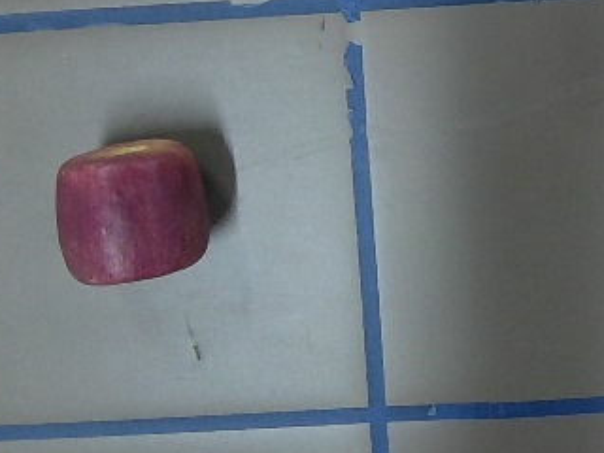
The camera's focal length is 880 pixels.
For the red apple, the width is 7.1 centimeters.
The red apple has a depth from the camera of 42.3 centimeters.
